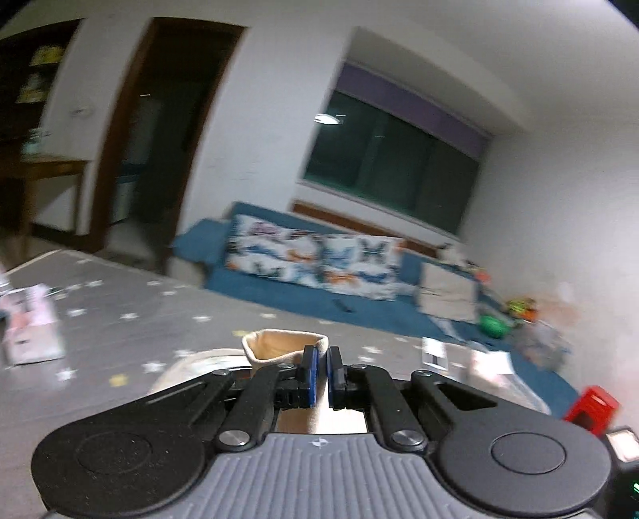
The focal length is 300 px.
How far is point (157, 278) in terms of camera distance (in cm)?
60.4

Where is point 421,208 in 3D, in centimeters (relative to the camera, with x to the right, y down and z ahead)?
(114.5, -81.6, 316.6)

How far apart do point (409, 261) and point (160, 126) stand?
3.34m

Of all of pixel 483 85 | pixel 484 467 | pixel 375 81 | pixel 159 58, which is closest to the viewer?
pixel 484 467

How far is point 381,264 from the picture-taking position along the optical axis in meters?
2.20

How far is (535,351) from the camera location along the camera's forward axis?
1734mm

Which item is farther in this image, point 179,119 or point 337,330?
point 179,119

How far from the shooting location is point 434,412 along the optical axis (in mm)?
74

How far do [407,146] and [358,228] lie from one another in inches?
47.13

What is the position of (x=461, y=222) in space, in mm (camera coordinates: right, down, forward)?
(1721, -710, 3305)

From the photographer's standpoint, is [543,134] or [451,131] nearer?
[543,134]

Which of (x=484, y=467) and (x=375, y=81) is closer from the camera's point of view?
(x=484, y=467)

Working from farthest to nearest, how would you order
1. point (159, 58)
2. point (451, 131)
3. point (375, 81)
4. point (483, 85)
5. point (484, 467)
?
point (451, 131)
point (375, 81)
point (483, 85)
point (159, 58)
point (484, 467)

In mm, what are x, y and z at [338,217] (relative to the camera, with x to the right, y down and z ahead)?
(153, -544, 2504)

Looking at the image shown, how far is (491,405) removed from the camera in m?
0.07

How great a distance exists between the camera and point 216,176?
2.01 meters

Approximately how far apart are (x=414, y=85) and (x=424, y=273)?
6.611ft

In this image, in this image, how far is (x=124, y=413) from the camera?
0.06 metres

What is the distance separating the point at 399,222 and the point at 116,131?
2.76m

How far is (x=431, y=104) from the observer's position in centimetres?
271.9

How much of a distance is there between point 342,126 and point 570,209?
232.4 cm

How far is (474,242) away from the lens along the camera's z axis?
3057 mm

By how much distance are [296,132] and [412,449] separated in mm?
2286
